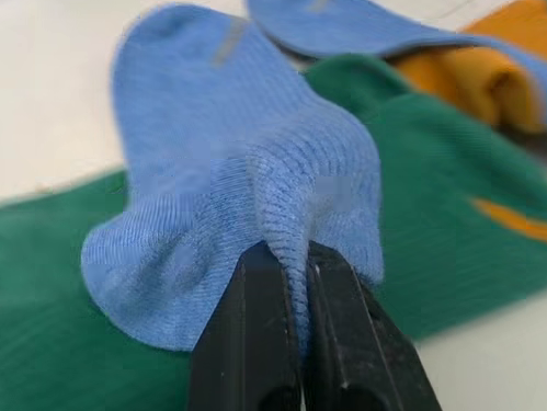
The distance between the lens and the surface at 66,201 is 14.5 cm.
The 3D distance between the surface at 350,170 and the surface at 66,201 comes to 9.7 cm.
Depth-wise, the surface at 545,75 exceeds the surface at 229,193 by 5.3 cm.
